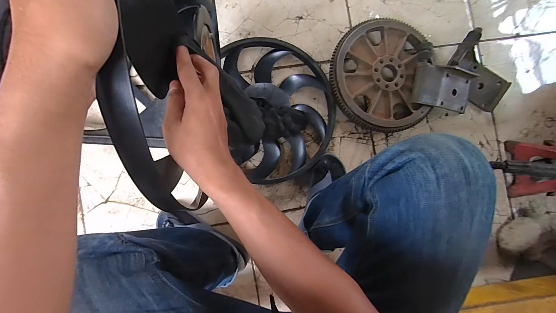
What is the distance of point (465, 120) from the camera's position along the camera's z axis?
71.4 cm

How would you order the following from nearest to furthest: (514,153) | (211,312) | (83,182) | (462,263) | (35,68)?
(35,68) < (462,263) < (211,312) < (83,182) < (514,153)

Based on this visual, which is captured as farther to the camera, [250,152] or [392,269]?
[250,152]

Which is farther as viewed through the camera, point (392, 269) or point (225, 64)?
point (225, 64)

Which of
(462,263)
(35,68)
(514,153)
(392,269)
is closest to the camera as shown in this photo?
(35,68)

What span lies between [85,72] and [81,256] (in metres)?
0.176

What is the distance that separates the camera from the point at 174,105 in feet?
0.823

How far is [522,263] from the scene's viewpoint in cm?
70.8

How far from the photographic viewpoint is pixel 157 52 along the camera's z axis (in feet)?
0.834

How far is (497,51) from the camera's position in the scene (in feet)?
2.340

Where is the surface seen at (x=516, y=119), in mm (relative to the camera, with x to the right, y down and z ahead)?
(722, -111, 713)

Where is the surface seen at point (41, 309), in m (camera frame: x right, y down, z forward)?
(-0.153, 0.099, 0.152)

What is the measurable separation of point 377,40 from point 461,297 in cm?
65.3

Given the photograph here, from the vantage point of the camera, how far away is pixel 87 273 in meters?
0.212

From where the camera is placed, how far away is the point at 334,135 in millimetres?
684

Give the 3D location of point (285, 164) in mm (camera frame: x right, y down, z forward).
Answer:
(20, 24, 663)

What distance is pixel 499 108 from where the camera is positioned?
71.4cm

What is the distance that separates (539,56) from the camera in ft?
2.395

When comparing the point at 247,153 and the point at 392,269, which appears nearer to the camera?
the point at 392,269

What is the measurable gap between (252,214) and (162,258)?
0.149m

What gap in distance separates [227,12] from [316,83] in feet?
1.061

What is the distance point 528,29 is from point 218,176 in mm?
1054

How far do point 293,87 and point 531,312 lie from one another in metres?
0.783
